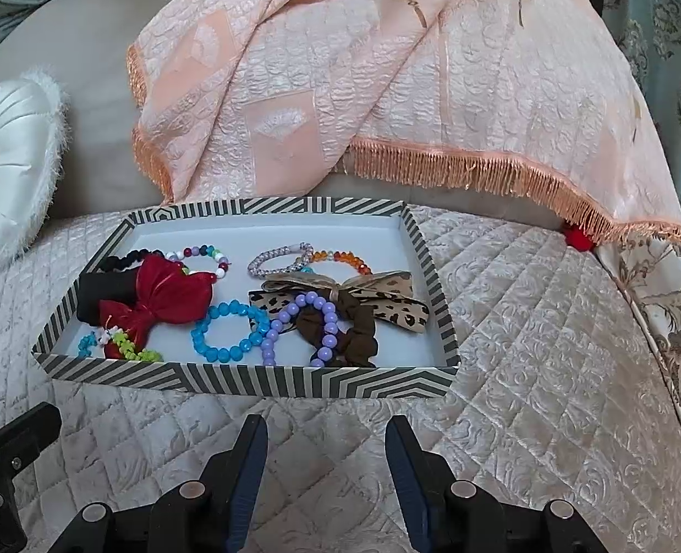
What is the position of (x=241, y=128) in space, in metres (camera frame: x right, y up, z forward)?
(-0.128, 0.205, 0.414)

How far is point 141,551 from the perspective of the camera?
0.049m

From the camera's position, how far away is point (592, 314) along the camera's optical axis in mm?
299

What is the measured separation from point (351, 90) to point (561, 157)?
0.293 metres

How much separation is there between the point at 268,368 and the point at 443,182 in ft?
1.106

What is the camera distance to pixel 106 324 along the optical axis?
231 mm

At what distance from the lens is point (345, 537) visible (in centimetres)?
13.9

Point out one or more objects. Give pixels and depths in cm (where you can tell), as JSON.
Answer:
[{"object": "brown scrunchie", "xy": [351, 337], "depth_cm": 22.5}, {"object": "purple bead bracelet", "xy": [302, 328]}, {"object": "shallow black-and-white striped tray", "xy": [263, 381], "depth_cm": 19.6}, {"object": "peach fringed blanket", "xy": [401, 76], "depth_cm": 35.7}, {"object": "red bow", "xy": [164, 298], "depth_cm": 24.5}, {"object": "blue bead bracelet", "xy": [230, 334]}]

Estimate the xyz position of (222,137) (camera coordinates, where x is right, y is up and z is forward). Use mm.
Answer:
(-156, 198, 423)

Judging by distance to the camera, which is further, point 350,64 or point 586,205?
point 586,205

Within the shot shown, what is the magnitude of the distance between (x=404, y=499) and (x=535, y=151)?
449mm

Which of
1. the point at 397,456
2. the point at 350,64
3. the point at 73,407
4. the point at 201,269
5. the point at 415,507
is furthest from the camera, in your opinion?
the point at 350,64

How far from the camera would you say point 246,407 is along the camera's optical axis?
20.5cm

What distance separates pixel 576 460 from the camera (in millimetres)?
169

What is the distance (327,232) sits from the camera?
1.219 feet

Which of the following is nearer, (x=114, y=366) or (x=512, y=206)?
(x=114, y=366)

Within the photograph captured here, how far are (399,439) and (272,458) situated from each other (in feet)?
0.378

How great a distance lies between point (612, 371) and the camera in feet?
0.776
